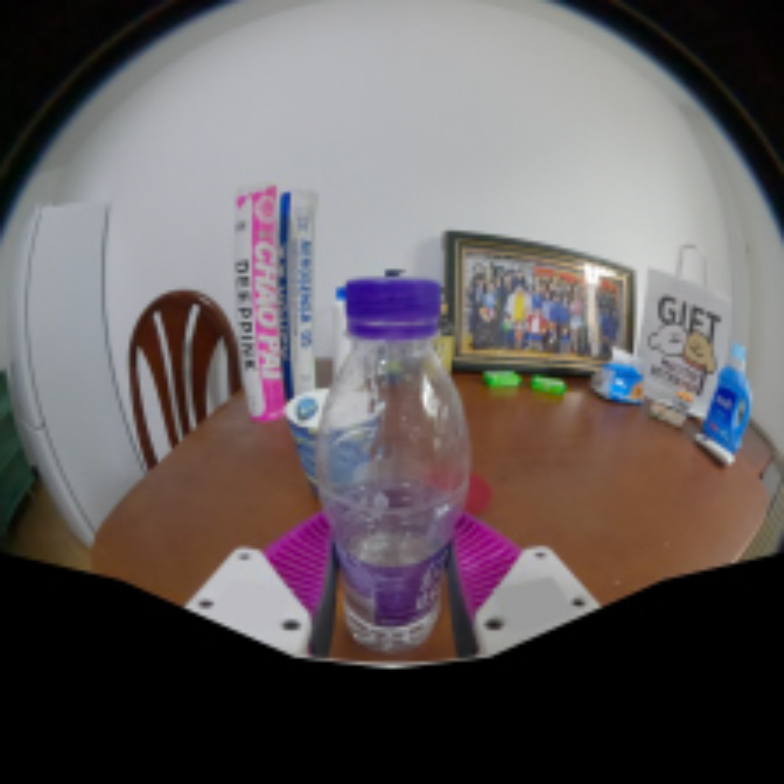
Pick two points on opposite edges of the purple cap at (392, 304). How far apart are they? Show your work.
Real span ≈ 1.7 cm
Opposite edges: (392, 278), (392, 337)
Span in pixels = 337 − 278 = 59 px
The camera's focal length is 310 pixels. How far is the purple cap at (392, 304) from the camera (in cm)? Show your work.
Depth = focal length × real span / span in pixels = 310 × 1.7 / 59 = 8.9 cm
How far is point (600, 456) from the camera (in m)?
0.391
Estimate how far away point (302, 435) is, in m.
0.263
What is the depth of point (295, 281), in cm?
47.8
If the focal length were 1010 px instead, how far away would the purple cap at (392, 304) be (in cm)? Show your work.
Depth = focal length × real span / span in pixels = 1010 × 1.7 / 59 = 29.1 cm
